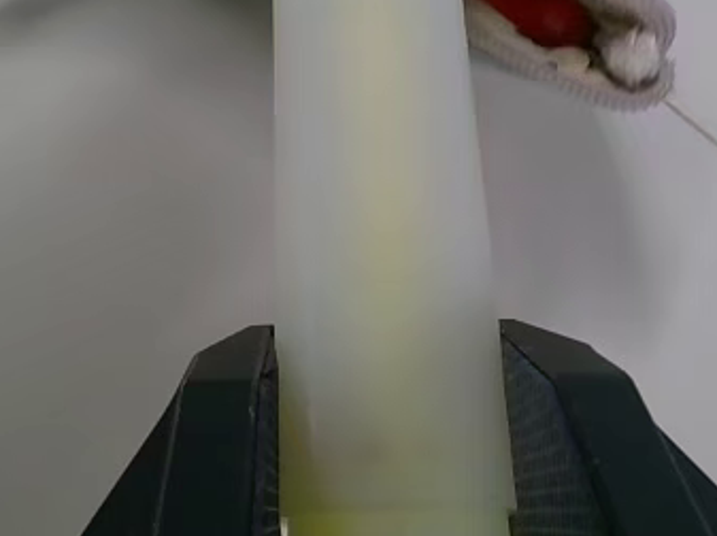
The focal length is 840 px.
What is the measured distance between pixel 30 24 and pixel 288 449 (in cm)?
18.4

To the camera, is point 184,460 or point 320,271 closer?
point 184,460

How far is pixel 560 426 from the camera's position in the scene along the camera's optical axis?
73mm

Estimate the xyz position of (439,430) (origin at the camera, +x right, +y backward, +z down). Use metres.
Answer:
(0.008, -0.085, 0.016)

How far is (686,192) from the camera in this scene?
266 mm

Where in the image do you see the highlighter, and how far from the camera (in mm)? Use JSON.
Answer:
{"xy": [379, 201], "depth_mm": 94}

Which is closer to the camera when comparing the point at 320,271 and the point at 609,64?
the point at 320,271

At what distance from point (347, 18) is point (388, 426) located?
0.05 meters

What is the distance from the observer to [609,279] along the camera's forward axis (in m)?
0.24

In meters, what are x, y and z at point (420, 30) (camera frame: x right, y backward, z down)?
(0.007, -0.103, -0.029)

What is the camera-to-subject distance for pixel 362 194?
0.09 metres

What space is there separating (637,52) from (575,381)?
0.09 meters

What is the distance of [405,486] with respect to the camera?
0.271 ft

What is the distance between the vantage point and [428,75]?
101 millimetres

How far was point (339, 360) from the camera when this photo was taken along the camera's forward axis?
0.285 ft

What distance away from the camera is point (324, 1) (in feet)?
0.34
